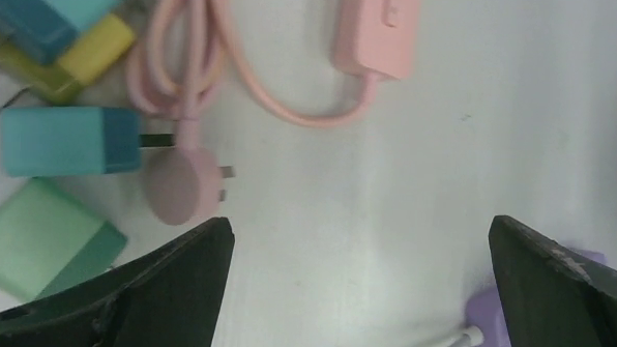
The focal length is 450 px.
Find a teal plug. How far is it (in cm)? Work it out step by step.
Location: (83, 140)
Endpoints: (85, 107), (86, 174)
Apparent size = sqrt((86 - 85)**2 + (174 - 107)**2) = 67 px
Physical size ~ 2.6 cm
Distance = focal length * physical size / apparent size = 450 * 2.6 / 67 = 17.5 cm
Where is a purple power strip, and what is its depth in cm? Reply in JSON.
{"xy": [486, 316], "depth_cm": 33.3}
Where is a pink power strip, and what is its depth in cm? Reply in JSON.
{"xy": [376, 41], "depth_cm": 26.5}
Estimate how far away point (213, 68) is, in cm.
22.3
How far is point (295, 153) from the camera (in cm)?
26.5
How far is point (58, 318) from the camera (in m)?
0.069
